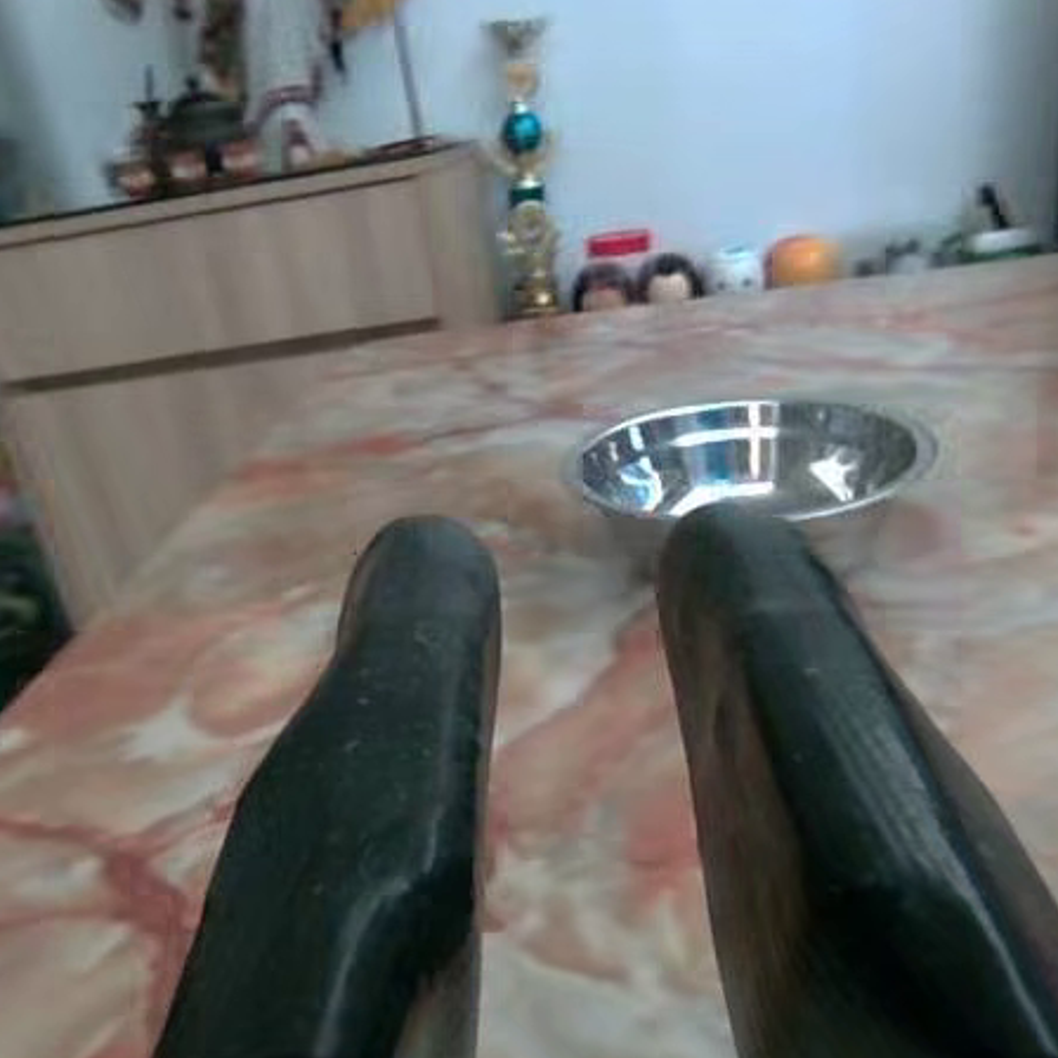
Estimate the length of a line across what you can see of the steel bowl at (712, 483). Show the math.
Actual size ~ 12.7 cm
Opposite edges: (572, 482), (907, 486)
Apparent size = sqrt((907 - 572)**2 + (486 - 482)**2) = 335 px
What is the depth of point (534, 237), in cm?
147.3
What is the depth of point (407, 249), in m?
1.028
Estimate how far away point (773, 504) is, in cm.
40.9
